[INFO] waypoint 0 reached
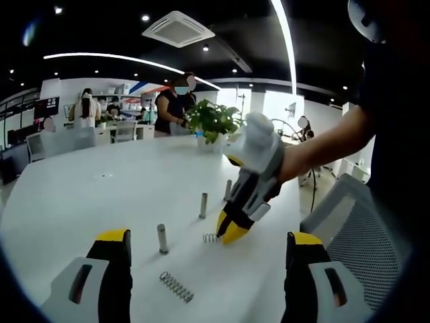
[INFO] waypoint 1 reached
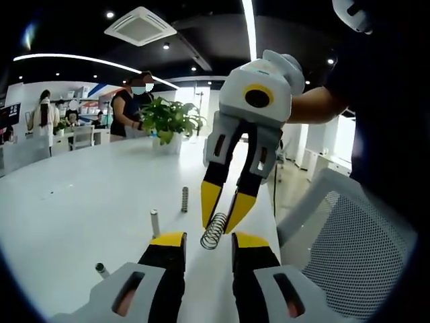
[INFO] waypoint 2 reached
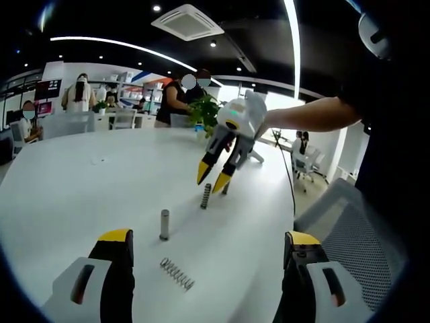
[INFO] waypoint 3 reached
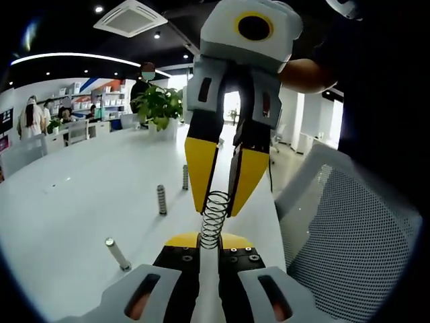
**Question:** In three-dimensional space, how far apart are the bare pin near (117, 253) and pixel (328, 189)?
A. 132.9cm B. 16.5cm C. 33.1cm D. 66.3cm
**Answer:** C

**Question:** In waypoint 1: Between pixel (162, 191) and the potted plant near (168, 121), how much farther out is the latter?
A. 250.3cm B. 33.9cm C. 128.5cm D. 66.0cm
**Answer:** B

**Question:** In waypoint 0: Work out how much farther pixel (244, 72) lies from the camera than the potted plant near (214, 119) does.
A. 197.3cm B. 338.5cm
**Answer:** B

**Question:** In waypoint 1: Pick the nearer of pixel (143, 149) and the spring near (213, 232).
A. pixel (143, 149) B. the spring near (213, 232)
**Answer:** B

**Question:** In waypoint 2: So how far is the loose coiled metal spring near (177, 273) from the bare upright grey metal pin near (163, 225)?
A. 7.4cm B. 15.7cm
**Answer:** A

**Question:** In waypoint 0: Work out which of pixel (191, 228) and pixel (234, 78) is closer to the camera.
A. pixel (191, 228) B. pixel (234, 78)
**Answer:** A

